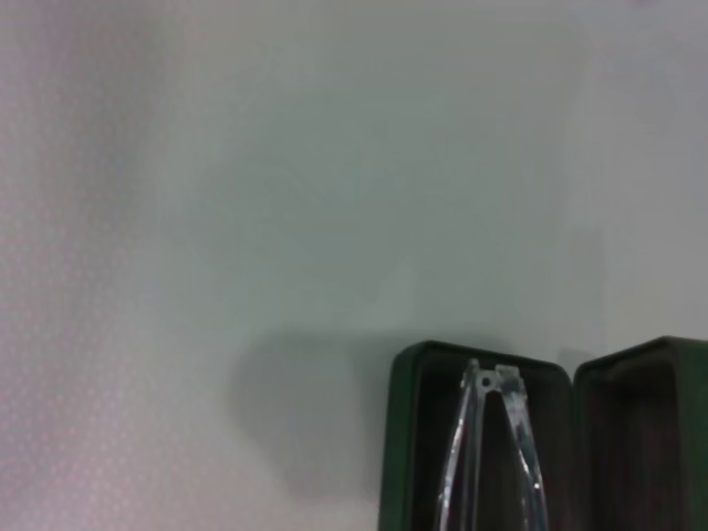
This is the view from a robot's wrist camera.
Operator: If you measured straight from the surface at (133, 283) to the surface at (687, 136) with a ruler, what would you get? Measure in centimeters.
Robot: Around 24.7 cm.
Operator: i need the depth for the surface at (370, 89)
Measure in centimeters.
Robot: Around 23.1 cm.
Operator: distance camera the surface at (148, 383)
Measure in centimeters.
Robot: Around 17.8 cm.
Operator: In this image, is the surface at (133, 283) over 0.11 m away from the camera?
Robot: Yep.
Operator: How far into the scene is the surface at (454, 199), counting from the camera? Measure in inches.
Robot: Around 9.3 in.
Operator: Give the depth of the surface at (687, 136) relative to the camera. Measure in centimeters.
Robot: Around 30.2 cm.
